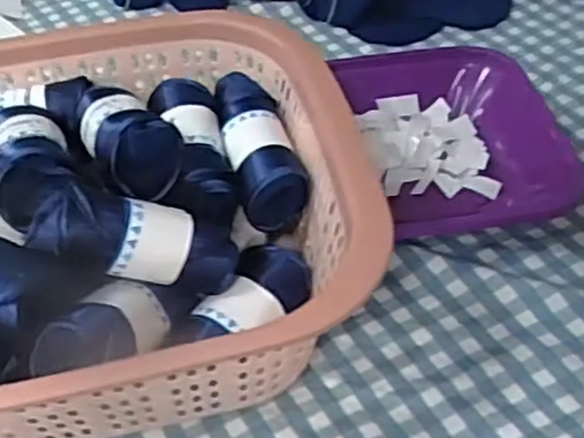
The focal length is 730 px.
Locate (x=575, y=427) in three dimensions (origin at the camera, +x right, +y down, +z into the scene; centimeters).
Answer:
(14.8, 10.9, 38.9)

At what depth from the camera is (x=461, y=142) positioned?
53.7cm

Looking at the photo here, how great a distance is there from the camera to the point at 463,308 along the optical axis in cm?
44.6

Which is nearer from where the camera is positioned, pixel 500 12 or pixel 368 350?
pixel 368 350

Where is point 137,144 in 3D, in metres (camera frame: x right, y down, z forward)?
(-0.081, -0.039, 0.382)

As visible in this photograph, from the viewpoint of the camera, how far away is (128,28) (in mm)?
481

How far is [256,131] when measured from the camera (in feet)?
1.414

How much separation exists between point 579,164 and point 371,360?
0.224 m

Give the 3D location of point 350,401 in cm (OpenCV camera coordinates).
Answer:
(3.2, 10.1, 40.5)

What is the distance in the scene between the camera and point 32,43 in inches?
18.65

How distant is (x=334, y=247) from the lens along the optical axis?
0.376m

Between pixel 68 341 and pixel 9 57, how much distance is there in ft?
0.745

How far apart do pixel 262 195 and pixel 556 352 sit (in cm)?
18.9

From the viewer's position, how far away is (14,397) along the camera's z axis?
29.0 cm

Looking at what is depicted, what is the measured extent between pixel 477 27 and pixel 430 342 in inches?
13.43

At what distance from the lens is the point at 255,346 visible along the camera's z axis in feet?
0.994

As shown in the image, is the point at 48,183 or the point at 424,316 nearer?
the point at 48,183

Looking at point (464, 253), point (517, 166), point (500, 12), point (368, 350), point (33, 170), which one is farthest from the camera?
point (500, 12)

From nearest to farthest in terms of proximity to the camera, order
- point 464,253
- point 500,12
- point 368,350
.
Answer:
point 368,350 < point 464,253 < point 500,12

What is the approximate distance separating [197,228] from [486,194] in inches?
8.81

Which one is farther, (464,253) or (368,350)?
(464,253)

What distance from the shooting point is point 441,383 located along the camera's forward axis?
16.14 inches

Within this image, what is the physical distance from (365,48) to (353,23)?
29 millimetres
